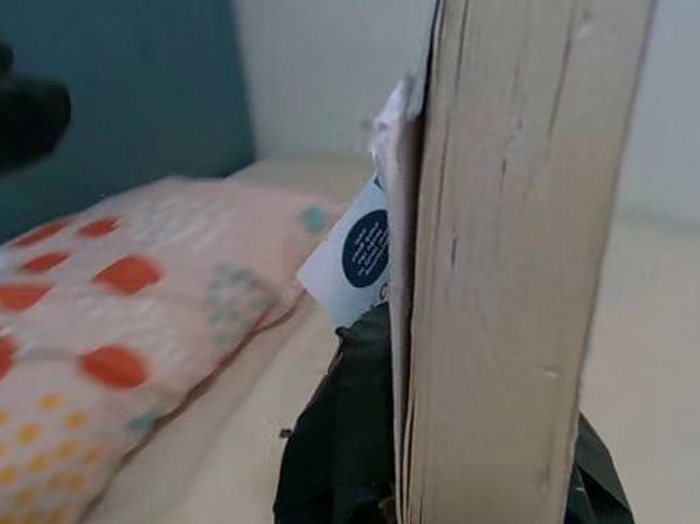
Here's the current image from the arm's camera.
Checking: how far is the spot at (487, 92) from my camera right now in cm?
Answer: 5.5 centimeters
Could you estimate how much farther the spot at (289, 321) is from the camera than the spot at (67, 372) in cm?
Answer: 21.2 centimeters
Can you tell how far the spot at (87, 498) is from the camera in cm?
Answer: 48.4 centimeters
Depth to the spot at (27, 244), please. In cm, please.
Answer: 65.3 centimeters
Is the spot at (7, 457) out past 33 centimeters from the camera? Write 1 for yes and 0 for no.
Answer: 1
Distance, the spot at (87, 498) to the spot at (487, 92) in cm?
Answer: 53.5 centimeters
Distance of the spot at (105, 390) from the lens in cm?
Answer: 50.4 centimeters
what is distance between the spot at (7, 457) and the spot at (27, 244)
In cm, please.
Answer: 29.2 centimeters
